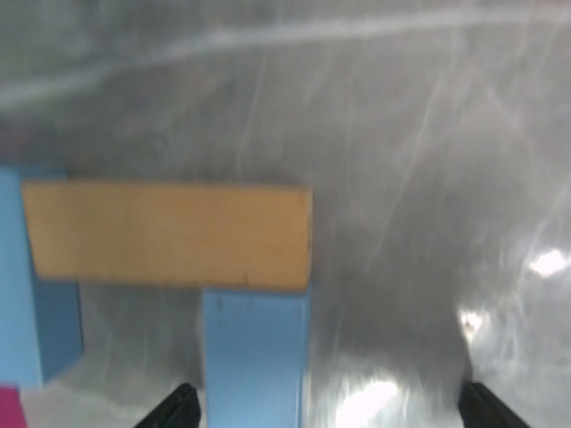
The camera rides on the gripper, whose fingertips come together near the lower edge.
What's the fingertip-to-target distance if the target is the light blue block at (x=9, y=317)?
It measures 99 millimeters.
